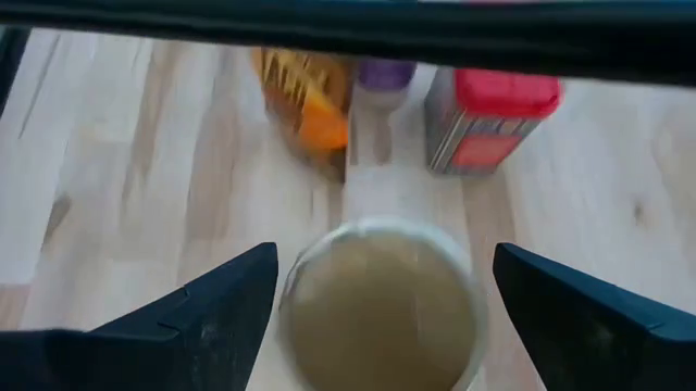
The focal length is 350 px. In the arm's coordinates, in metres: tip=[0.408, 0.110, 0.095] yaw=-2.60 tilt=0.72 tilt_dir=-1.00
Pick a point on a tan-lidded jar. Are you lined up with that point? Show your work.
Tan-lidded jar: pixel (380, 304)
Going straight down, the gripper lands at: (387, 257)
Gap right in the picture ≈ -0.003 m
Gap up in the picture ≈ -0.015 m
Picture right, in the arm's axes = (cos(yaw), sin(yaw)) = (cos(-2.60), sin(-2.60)) = (-0.857, -0.516)
Picture up, in the arm's axes = (-sin(yaw), cos(yaw)) = (0.516, -0.857)
Move = gap right · picture right + gap up · picture up = -0.003 · (-0.857, -0.516) + (-0.015) · (0.516, -0.857) = (-0.005, 0.014) m
New position = tip + move = (0.408, 0.110) + (-0.005, 0.014) = (0.403, 0.124) m
Distance to move = √((-0.005)² + 0.014²) = 0.015 m
Lined up (within 0.02 m)? 0.015 < 0.02, so yes
